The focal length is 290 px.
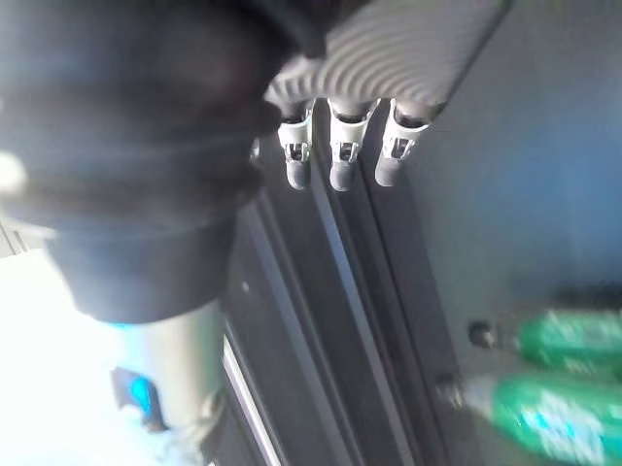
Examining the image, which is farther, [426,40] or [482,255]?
[482,255]

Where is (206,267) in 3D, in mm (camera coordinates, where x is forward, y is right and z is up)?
(67, -22, -5)

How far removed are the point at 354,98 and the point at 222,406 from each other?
0.100m

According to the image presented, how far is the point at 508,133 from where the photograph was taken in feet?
0.995

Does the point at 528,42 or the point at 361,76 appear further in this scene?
the point at 528,42

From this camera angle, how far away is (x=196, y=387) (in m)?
0.079

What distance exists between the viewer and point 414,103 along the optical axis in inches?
3.75

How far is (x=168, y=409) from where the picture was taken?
0.079 m

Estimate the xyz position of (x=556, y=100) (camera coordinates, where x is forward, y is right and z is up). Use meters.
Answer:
(0.273, 0.238, 0.135)

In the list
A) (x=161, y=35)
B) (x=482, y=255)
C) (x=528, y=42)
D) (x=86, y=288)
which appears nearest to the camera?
(x=161, y=35)

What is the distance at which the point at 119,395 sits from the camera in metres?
0.076

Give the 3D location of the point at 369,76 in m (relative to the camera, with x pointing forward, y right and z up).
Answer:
(0.078, 0.018, 0.045)

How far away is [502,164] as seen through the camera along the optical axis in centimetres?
31.7

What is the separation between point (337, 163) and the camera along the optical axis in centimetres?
18.5

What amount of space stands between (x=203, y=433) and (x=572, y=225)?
0.385 meters

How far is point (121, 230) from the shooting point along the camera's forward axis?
53 mm

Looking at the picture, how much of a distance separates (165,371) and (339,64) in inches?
3.51

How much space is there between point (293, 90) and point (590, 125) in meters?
0.330

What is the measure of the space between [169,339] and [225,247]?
2.6 centimetres

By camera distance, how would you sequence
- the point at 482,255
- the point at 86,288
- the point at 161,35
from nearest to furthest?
the point at 161,35 → the point at 86,288 → the point at 482,255

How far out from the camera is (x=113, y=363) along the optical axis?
7.5 centimetres

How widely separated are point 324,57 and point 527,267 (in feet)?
1.264

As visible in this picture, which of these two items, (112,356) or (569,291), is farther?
(569,291)
